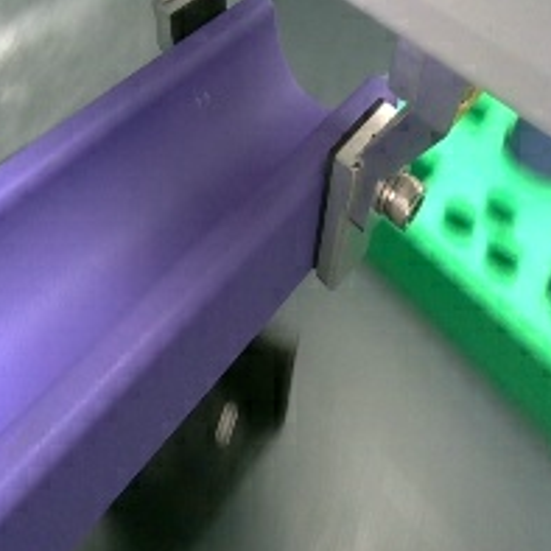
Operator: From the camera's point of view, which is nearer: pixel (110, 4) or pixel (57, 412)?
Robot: Pixel (57, 412).
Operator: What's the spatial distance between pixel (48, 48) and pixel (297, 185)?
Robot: 365 mm.
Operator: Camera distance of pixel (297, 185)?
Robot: 117 mm.
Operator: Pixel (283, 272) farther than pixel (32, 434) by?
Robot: 50 mm.
